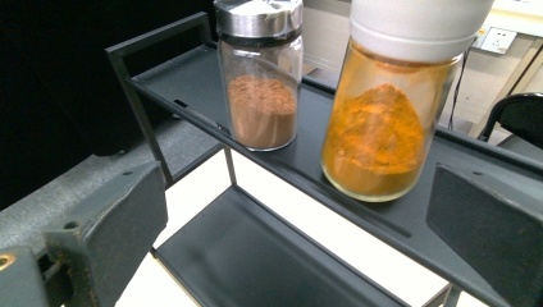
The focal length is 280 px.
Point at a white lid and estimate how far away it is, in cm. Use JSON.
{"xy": [410, 30], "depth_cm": 11.6}
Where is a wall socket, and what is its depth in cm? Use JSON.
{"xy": [498, 39], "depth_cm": 105.0}
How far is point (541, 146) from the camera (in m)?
0.683
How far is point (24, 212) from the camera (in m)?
1.266
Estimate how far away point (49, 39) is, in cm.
97.1
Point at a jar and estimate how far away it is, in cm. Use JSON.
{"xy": [259, 24], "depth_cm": 16.2}
